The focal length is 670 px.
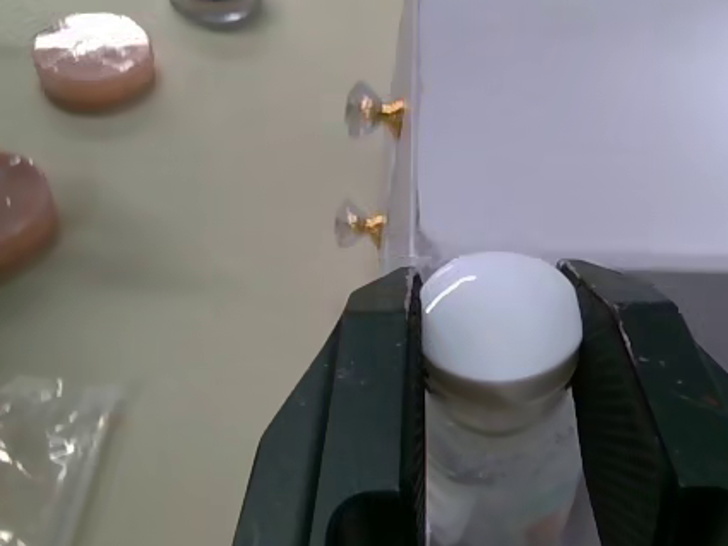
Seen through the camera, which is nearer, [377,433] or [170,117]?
[377,433]

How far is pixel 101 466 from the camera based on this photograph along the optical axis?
0.23 m

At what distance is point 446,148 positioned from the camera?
0.526 ft

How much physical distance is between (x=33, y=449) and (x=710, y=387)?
0.23 meters

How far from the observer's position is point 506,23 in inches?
7.74

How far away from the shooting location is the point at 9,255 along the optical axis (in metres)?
0.27

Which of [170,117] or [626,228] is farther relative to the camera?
[170,117]

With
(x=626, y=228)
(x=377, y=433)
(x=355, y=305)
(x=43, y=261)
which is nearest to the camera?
(x=377, y=433)

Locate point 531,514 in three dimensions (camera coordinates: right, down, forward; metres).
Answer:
(0.031, 0.044, 0.123)

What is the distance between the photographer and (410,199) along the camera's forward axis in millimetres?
152

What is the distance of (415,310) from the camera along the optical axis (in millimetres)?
86

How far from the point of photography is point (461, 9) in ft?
0.65

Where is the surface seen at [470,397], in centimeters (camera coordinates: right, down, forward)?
(1.4, 1.6, 8.5)

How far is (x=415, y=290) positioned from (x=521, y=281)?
0.047 ft

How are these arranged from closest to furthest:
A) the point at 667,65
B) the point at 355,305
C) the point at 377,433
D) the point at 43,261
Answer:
the point at 377,433 < the point at 355,305 < the point at 667,65 < the point at 43,261

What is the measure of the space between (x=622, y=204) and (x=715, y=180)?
0.03 m

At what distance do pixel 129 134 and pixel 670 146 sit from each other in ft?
0.81

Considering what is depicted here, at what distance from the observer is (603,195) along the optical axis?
153 millimetres

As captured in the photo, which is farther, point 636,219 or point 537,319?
point 636,219

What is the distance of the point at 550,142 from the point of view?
0.537ft

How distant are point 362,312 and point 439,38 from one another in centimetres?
12.9

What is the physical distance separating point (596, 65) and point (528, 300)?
0.13 metres

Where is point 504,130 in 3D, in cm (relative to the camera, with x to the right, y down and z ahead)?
(3.6, -3.6, 16.5)
